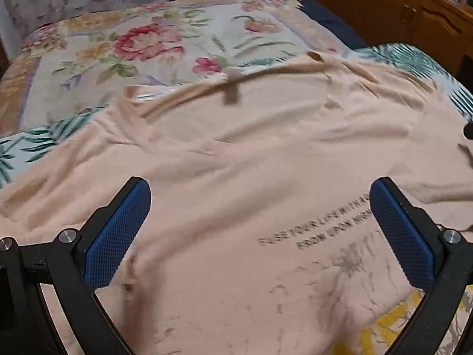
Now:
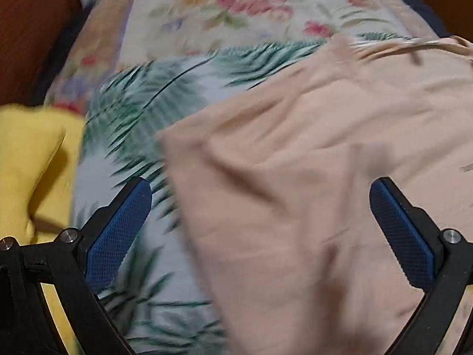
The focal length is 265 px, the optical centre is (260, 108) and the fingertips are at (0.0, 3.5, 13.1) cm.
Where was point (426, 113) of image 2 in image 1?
[213, 172]
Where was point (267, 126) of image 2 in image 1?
[37, 206]
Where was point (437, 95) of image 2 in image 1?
[244, 141]
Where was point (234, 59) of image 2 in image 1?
[42, 133]
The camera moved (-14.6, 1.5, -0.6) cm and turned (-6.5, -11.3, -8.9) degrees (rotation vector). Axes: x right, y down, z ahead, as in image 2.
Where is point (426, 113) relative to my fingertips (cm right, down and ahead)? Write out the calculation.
In image 1: (213, 172)
Lens distortion: too large to triangulate
Depth ~ 19.9 cm
Right of the camera ~ 14.6 cm
Down from the camera ~ 0.4 cm
Offset = (right, down, depth) - fingertips = (14.6, 0.4, 19.9) - (0.0, 3.5, 13.1) = (14.6, -3.1, 6.8) cm
If I closed now, would that point be between the fingertips? no
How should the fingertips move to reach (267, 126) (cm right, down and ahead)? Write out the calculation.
In image 1: (37, 206)
Lens distortion: too large to triangulate
Depth ~ 18.2 cm
Right of the camera = (x - centre x) * depth / focal length = (267 - 260) * 18.2 / 265 = 0.5 cm
Down from the camera = (y - centre y) * depth / focal length = (126 - 108) * 18.2 / 265 = 1.2 cm
Offset = (right, down, depth) - fingertips = (0.5, 1.2, 18.2) - (0.0, 3.5, 13.1) = (0.5, -2.3, 5.1) cm
If I closed now, would that point be between the fingertips? no
